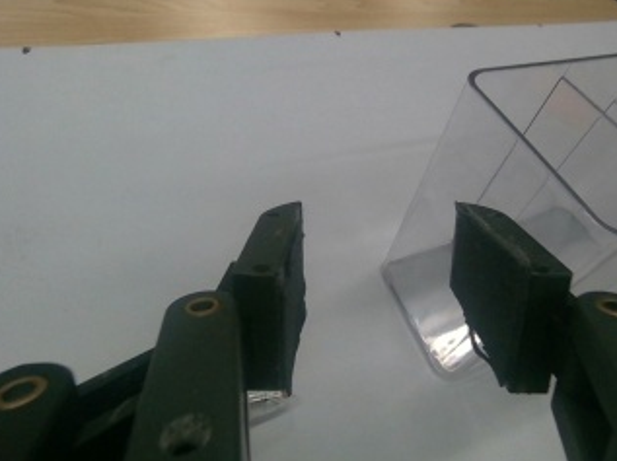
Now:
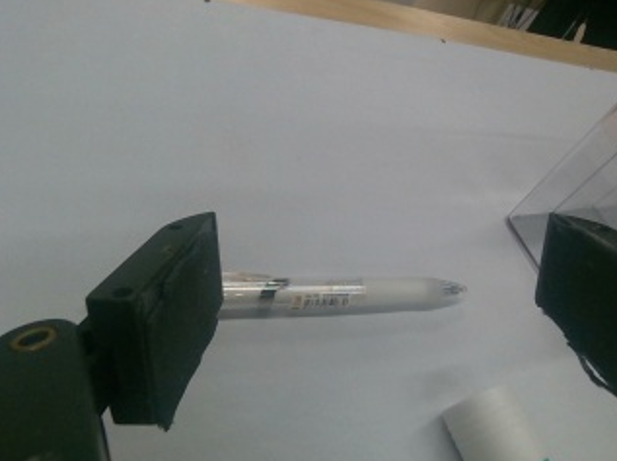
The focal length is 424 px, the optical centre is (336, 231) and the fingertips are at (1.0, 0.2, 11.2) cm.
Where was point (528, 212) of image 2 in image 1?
[406, 254]
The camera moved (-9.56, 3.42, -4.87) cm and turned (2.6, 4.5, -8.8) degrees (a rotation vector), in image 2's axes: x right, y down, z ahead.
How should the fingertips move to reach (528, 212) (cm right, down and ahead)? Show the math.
In image 1: (406, 254)
Lens distortion: small
With the camera's turn undone = (406, 254) rotated by (-2.6, -4.5, 8.8) degrees = (367, 281)
Disparity in x = 367 - 528 = -161 px
Pixels from centre = 367 - 336 = 31 px
Depth = (focal length * move right - pixels from centre * move ahead) / disparity = (424 * (-9.56) - 31 * (-4.87)) / (-161) = (-4053.44 - (-150.97)) / (-161) = -3902.47 / (-161) = 24.2 cm
Right of the camera = (x - centre x) * depth / focal length = (528 - 336) * 24.2 / 424 = 11.0 cm
Down from the camera = (y - centre y) * depth / focal length = (212 - 231) * 24.2 / 424 = -1.1 cm
From the fingertips = (right, down, depth) - fingertips = (11.0, -1.1, 24.2) - (1.0, 0.2, 11.2) = (10.0, -1.3, 13.0) cm
Is that point where the fingertips would close? no
